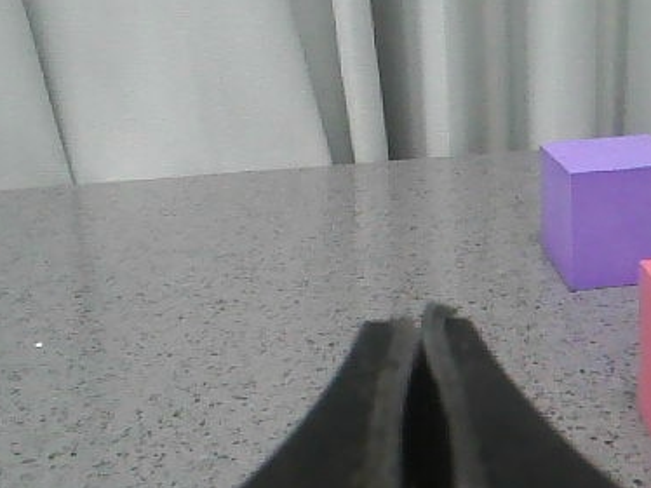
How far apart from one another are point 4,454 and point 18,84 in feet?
1.276

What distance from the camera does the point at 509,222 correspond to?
20.00 inches

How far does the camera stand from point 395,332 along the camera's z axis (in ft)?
0.347

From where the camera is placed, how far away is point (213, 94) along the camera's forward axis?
0.657 m

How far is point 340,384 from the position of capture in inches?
3.65

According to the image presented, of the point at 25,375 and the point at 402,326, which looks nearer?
the point at 402,326

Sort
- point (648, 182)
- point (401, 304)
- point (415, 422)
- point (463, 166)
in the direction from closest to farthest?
point (415, 422) < point (648, 182) < point (401, 304) < point (463, 166)

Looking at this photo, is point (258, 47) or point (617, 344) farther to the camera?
point (258, 47)

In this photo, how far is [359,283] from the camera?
0.444 m

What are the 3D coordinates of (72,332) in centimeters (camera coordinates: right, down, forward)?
(-11.9, 4.1, 42.6)

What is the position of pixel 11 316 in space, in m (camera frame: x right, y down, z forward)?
(-0.155, 0.035, 0.452)

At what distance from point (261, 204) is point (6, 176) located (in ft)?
0.720

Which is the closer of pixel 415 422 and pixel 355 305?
pixel 415 422

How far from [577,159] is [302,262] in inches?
6.36

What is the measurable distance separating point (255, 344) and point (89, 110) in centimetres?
34.8

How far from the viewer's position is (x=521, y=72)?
664 mm

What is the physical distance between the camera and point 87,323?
1.420 ft

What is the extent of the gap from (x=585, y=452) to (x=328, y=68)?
43.7 cm

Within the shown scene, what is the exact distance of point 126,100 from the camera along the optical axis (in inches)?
26.15

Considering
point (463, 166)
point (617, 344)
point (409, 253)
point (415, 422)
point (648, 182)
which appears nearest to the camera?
point (415, 422)

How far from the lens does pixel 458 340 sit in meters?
0.103

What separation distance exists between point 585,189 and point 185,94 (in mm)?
365

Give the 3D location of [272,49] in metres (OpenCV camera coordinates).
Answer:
(-0.040, -0.146, 0.641)
